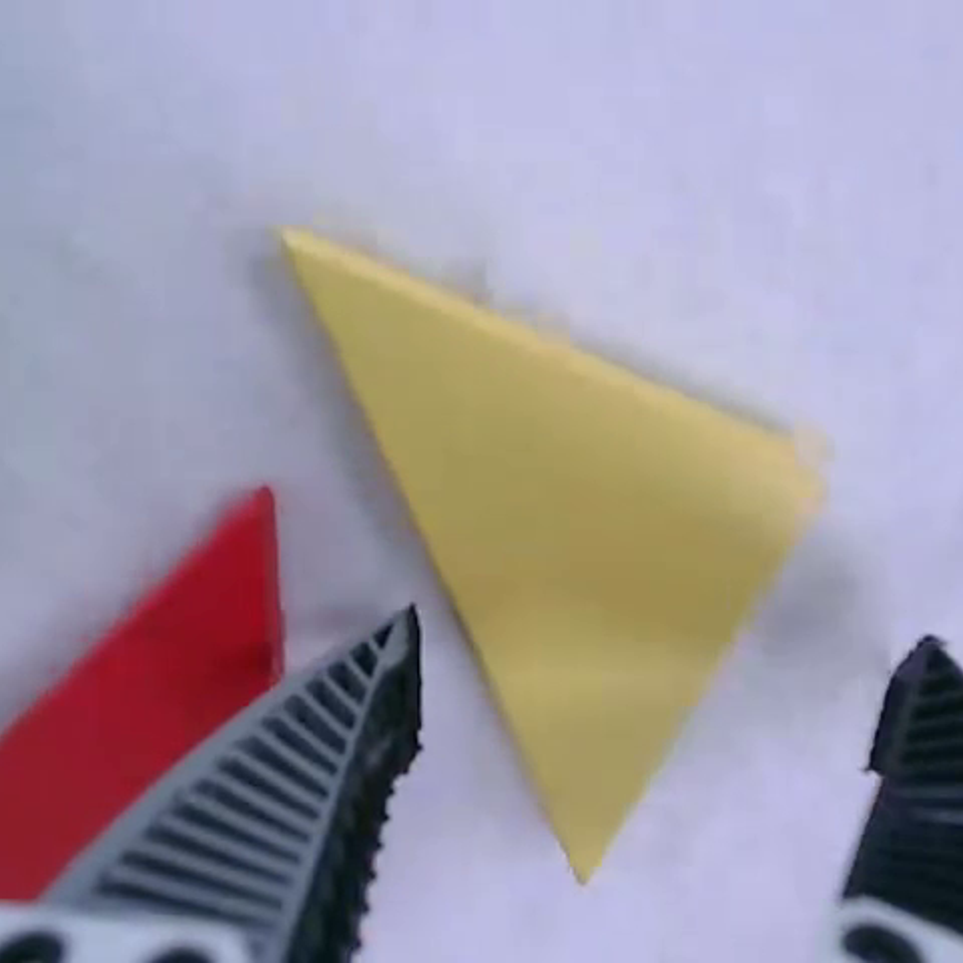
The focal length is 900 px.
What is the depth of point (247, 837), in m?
0.085
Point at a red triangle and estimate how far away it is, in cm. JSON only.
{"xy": [113, 731], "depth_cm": 12.4}
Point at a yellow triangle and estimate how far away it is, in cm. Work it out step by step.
Pixel: (574, 524)
Edges: (429, 557), (736, 414)
Span in pixels = √((736 − 429)² + (557 − 414)²) = 339 px
Physical span ≈ 4.1 cm
Distance = focal length × physical span ÷ span in pixels = 900 × 4.1 ÷ 339 = 10.9 cm
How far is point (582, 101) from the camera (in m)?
0.097
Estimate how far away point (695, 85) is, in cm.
9.7
